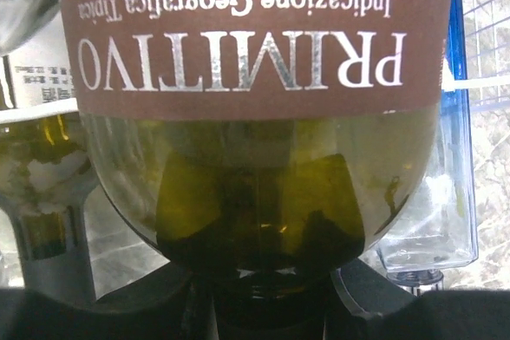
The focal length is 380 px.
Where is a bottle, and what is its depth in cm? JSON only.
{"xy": [258, 81], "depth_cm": 5.8}
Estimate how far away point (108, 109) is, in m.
0.066
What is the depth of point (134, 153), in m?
0.067
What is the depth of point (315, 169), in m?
0.066
